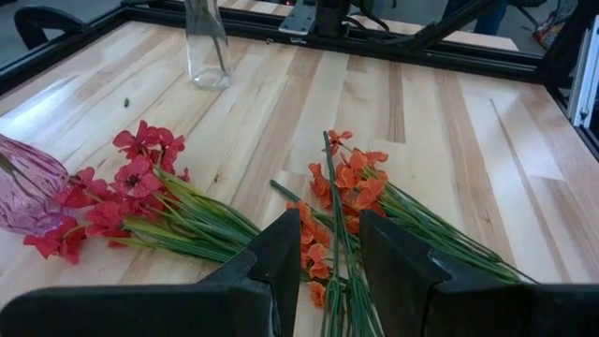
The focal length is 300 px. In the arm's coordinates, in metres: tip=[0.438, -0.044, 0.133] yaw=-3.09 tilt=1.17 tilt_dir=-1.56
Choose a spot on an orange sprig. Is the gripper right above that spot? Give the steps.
Orange sprig: at (339, 202)
Spot straight below the gripper: below the picture
Error right in the picture ≈ 0.033 m
Error up in the picture ≈ 0.109 m
Picture right, in the arm's axes = (cos(yaw), sin(yaw)) = (cos(-3.09), sin(-3.09)) = (-0.999, -0.052)
Picture up, in the arm's axes = (-sin(yaw), cos(yaw)) = (0.052, -0.999)
Move = error right * picture right + error up * picture up = 0.033 * (-0.999, -0.052) + 0.109 * (0.052, -0.999) = (-0.027, -0.111) m
New position = tip + move = (0.438, -0.044) + (-0.027, -0.111) = (0.411, -0.155) m
Distance to move = sqrt((-0.027)^2 + (-0.111)^2) = 0.114 m
Lined up (within 0.02 m)? 0.114 >= 0.02, so no
